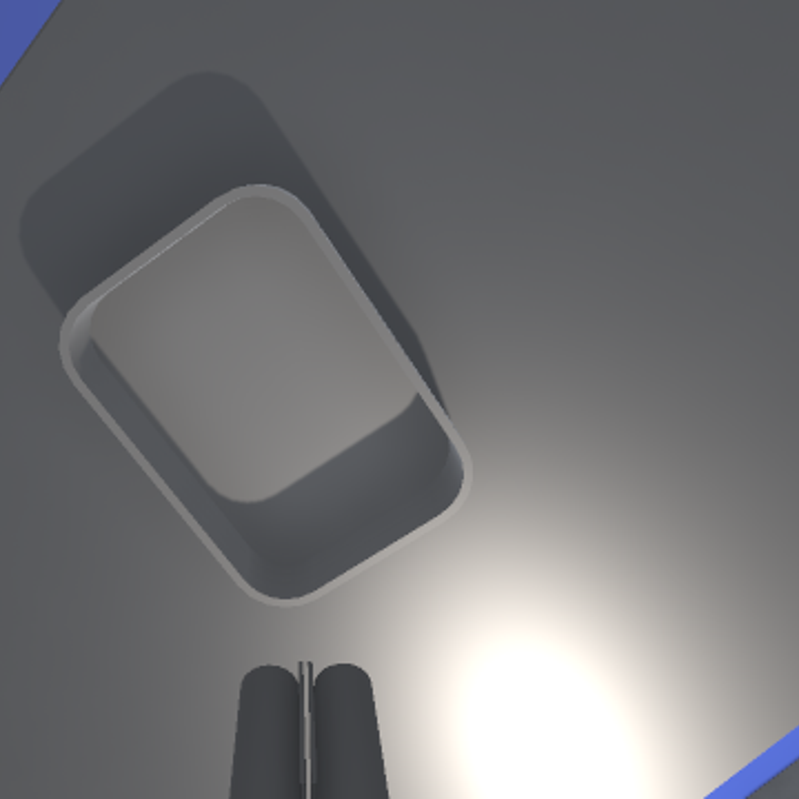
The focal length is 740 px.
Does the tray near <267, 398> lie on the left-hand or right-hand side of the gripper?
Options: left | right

left

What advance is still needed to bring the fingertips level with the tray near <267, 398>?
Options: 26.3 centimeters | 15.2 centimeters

26.3 centimeters

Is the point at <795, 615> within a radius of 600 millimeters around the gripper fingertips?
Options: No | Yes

Yes

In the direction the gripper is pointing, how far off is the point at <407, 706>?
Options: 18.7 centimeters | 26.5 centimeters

26.5 centimeters

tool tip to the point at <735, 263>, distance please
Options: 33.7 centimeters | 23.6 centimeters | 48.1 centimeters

33.7 centimeters

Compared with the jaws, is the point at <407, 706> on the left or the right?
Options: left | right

right

